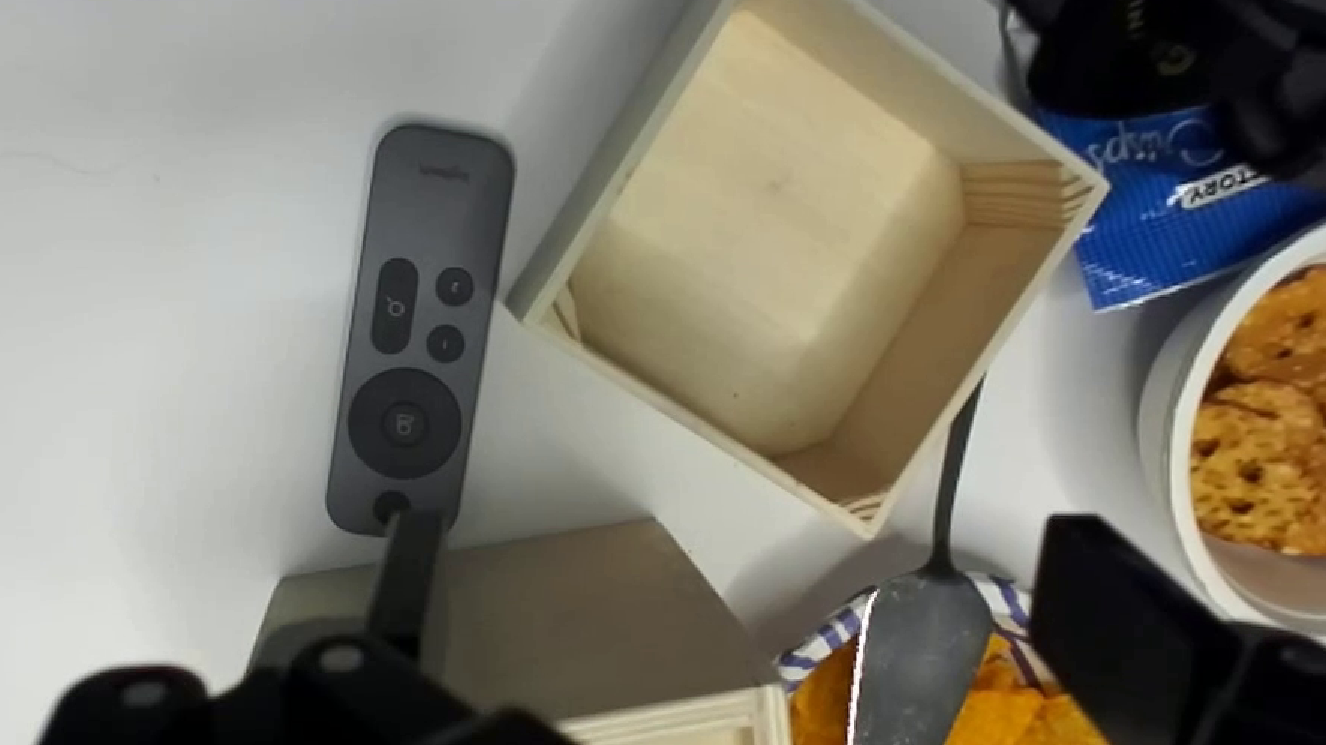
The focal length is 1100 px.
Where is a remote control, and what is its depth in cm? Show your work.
Position in the image: (442, 171)
Edges: (351, 323), (484, 342)
Size in the image = √((484 - 351)² + (342 - 323)²) = 134 px
True size ≈ 4.6 cm
Depth = focal length · true size / size in the image = 1100 · 4.6 / 134 = 37.8 cm
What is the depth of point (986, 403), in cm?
40.7
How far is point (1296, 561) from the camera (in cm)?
40.8
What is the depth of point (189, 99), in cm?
35.5
